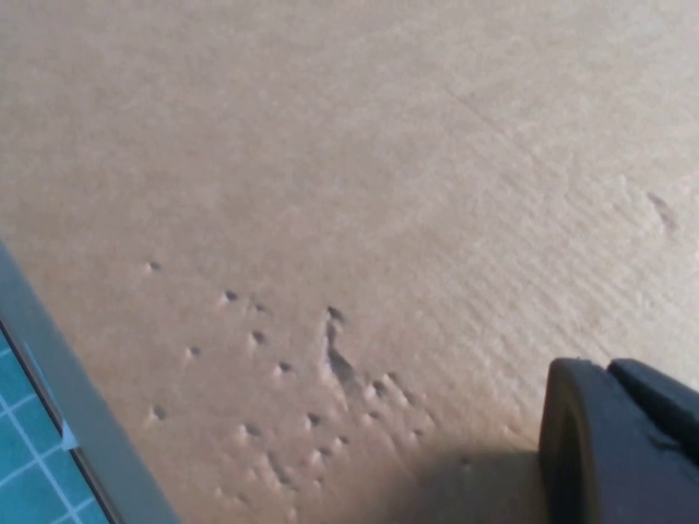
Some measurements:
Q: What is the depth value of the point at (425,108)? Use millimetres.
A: 185
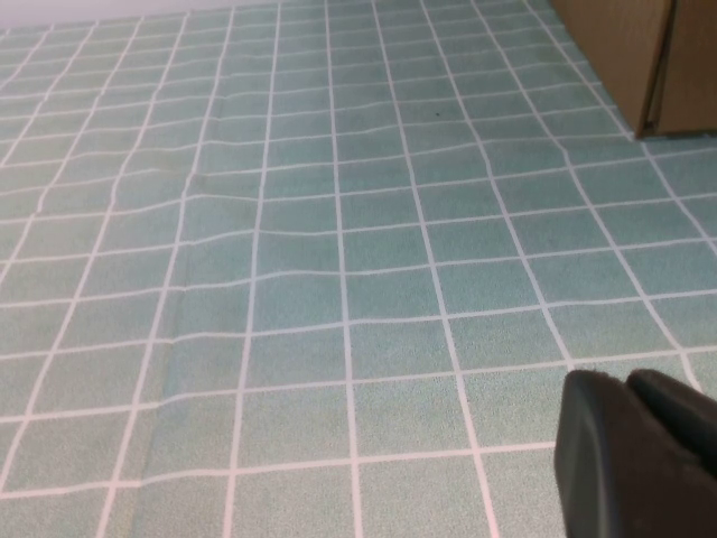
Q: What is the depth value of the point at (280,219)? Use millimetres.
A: 411
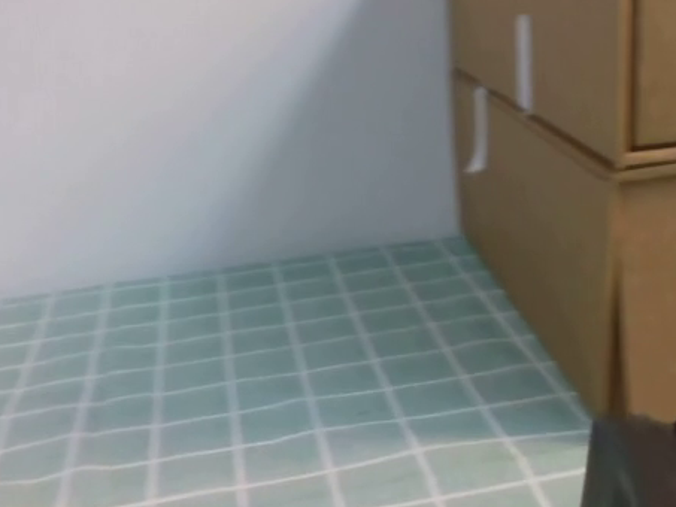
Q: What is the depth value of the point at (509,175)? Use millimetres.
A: 620
